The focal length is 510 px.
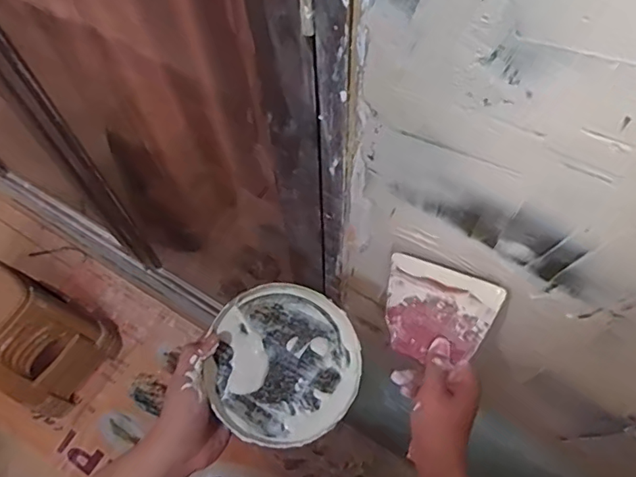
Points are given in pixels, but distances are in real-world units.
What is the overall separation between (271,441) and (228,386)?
0.064 metres

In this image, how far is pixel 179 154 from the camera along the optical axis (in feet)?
5.863

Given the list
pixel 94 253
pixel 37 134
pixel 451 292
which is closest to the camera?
pixel 451 292

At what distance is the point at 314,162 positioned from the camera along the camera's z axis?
577 mm

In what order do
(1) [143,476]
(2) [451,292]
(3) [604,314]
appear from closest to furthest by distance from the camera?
(1) [143,476], (3) [604,314], (2) [451,292]

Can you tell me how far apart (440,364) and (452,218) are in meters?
0.152

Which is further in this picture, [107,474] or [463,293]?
[463,293]

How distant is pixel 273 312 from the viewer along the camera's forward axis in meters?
0.512

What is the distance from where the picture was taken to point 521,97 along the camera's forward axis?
0.349 meters

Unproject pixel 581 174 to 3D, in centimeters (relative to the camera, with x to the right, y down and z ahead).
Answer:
(18.7, -4.5, 36.8)

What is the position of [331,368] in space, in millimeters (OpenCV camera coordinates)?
(13, 129, 504)

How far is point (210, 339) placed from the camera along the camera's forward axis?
0.464 metres

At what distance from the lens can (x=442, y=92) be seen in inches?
15.04

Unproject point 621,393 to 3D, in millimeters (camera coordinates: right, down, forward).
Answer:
(340, 174, 579)

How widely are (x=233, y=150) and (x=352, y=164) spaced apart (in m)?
1.370

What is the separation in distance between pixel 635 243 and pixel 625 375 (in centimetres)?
22.1

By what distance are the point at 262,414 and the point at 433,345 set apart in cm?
19.3

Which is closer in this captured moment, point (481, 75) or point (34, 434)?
point (481, 75)

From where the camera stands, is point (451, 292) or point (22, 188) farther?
point (22, 188)

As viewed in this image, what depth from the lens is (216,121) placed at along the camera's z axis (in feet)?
5.619

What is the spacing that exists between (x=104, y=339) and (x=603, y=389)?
5.439 feet

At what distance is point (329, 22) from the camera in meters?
0.392

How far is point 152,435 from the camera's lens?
44.6cm
